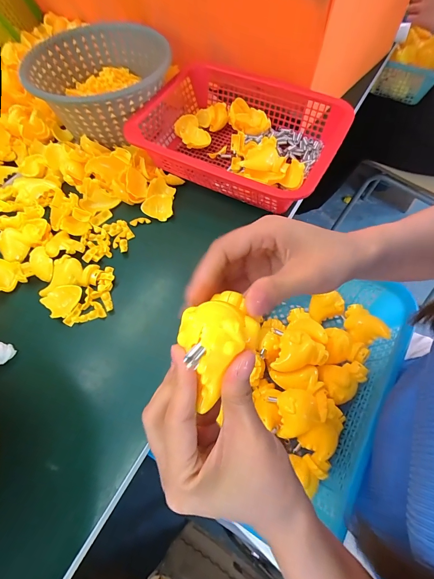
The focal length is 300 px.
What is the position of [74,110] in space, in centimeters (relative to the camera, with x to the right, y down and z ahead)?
(-20.9, -26.1, 43.1)

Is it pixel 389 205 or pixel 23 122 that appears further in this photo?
pixel 389 205

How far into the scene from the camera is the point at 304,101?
45.9 centimetres

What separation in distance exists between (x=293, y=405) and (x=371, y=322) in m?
0.179

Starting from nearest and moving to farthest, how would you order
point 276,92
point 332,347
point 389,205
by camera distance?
point 332,347
point 276,92
point 389,205

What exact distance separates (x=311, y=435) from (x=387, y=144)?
0.848 m

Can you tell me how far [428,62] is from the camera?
763mm

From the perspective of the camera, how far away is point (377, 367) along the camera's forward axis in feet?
1.325

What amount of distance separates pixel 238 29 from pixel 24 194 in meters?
0.419

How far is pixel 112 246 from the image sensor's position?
1.355ft

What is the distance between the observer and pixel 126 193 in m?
0.429

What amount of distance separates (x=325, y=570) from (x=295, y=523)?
4.0 cm

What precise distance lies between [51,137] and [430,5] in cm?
82.5

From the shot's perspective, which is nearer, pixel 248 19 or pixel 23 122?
pixel 248 19

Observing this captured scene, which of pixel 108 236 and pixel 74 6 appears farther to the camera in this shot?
pixel 74 6

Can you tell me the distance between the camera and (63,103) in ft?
1.366

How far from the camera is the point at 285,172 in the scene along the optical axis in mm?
433

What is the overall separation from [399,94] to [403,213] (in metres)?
0.851

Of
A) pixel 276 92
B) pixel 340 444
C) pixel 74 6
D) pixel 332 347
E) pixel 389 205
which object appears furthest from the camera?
pixel 389 205

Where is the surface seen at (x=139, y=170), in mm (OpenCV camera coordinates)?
(-119, -182, 451)

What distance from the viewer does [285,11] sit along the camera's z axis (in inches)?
16.32

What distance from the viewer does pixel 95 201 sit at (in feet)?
1.479

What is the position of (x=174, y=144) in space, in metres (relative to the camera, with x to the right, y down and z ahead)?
(-0.072, -0.249, 0.505)
